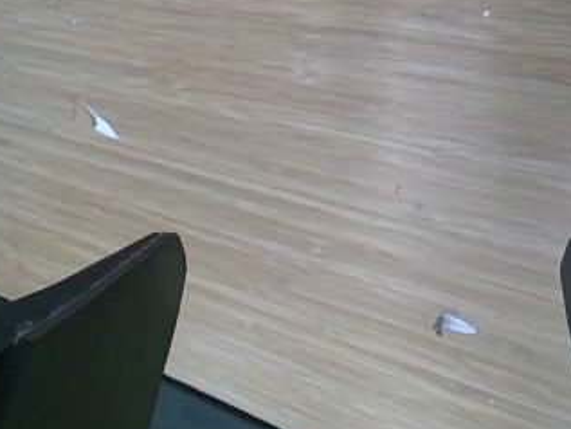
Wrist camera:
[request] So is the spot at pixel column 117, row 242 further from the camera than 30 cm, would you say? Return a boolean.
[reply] True
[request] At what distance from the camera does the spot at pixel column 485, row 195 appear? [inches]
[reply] 11 in
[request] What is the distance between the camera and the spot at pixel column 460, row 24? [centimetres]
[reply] 26 cm
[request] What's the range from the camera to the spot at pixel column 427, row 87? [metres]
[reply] 0.27 m
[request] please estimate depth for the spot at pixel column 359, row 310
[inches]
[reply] 13 in
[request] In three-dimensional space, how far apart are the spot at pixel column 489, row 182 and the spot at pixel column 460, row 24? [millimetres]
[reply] 62 mm
